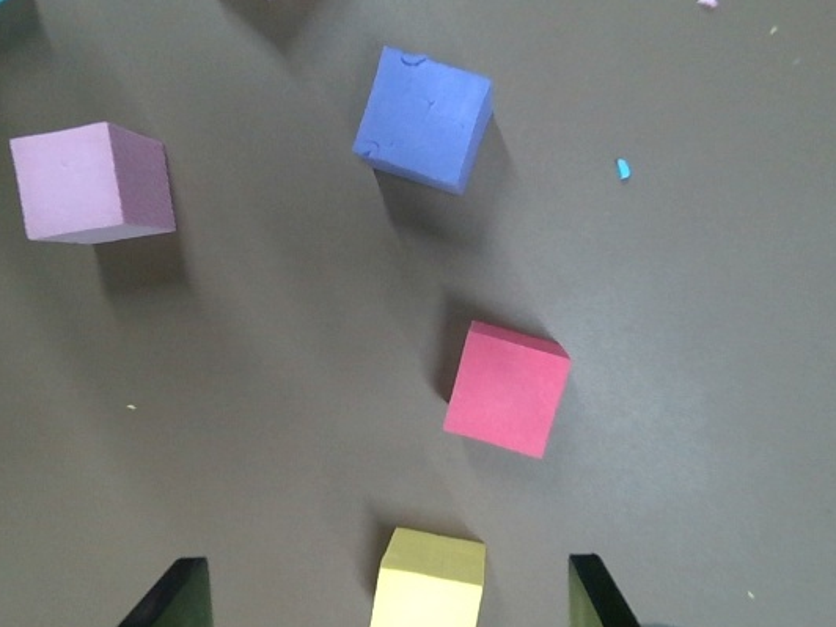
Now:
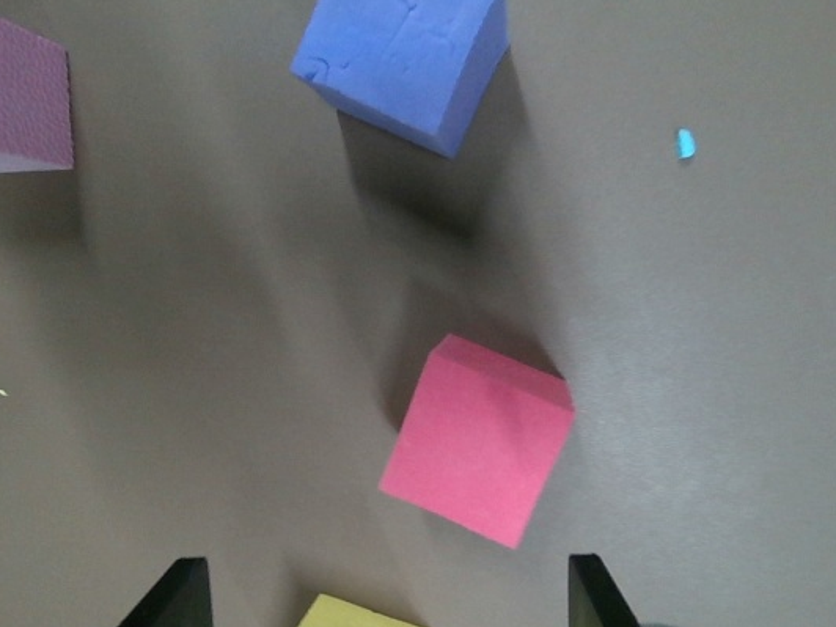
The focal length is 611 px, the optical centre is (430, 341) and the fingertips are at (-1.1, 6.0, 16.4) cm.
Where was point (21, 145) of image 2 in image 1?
[147, 219]
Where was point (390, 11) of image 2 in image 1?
[417, 106]
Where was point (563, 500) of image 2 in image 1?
[568, 430]
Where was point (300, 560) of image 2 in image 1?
[378, 504]
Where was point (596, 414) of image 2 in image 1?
[584, 365]
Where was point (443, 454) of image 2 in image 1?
[485, 400]
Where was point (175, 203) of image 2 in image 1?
[256, 248]
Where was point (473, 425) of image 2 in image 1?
[502, 378]
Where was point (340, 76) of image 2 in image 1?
[387, 151]
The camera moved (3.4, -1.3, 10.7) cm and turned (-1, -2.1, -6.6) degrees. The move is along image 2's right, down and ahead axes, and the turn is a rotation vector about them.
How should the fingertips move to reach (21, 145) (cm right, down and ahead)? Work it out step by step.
In image 1: (147, 219)
Lens distortion: small
Corrected for the turn = (147, 219) rotated by (1, 2.1, 6.6) degrees = (189, 180)
Parallax in x = 189 - 21 = 168 px
Pixels from centre = 189 - 430 = -241 px
Depth = (focal length × move right - pixels from centre × move ahead) / parallax = (611 × 3.4 - (-241) × 10.7) / 168 = (2077.4 - (-2578.7)) / 168 = 4656.1 / 168 = 27.7 cm
Right of the camera ≈ -18.8 cm
Down from the camera ≈ -9.0 cm
Offset = (right, down, depth) - fingertips = (-18.8, -9.0, 27.7) - (-1.1, 6.0, 16.4) = (-17.7, -15.0, 11.3) cm
Between the fingers? no
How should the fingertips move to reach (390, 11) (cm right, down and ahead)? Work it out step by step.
In image 1: (417, 106)
Lens distortion: small
Corrected for the turn = (417, 106) rotated by (1, 2.1, 6.6) degrees = (467, 95)
Parallax in y = 95 - 11 = 84 px
Pixels from centre = 95 - 341 = -246 px
Depth = (focal length × move down - pixels from centre × move ahead) / parallax = (611 × (-1.3) - (-246) × 10.7) / 84 = (-794.3 - (-2632.2)) / 84 = 1837.9 / 84 = 21.9 cm
Right of the camera ≈ -1.5 cm
Down from the camera ≈ -12.0 cm
Offset = (right, down, depth) - fingertips = (-1.5, -12.0, 21.9) - (-1.1, 6.0, 16.4) = (-0.4, -18.0, 5.5) cm
Between the fingers? no
